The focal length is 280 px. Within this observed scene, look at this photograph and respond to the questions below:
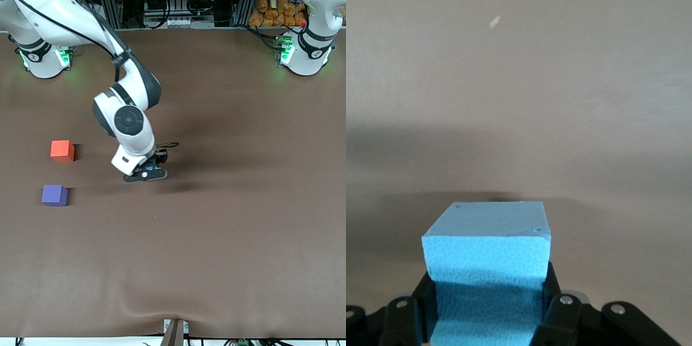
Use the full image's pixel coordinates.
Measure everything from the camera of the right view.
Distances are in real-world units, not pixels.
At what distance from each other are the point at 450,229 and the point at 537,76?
0.128m

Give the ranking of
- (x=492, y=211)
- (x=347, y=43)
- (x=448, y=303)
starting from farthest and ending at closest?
(x=347, y=43)
(x=492, y=211)
(x=448, y=303)

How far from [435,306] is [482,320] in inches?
0.98

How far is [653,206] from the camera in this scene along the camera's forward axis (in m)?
0.225

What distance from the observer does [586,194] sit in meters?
0.223

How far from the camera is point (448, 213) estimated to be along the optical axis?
0.160 meters

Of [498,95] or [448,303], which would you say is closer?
[448,303]

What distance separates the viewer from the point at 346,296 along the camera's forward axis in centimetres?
23.8

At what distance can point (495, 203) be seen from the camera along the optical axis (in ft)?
0.591

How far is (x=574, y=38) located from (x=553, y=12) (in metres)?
0.023

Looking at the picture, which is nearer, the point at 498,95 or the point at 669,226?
the point at 498,95

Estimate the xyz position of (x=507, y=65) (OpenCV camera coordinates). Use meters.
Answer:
(-0.009, -0.078, 0.202)

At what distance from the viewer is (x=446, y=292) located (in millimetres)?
136

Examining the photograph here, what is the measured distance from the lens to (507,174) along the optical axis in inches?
8.61

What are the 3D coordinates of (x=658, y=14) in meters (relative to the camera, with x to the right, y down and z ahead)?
(0.097, -0.110, 0.196)

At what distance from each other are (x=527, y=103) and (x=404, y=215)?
5.24 inches

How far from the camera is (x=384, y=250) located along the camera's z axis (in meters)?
0.230
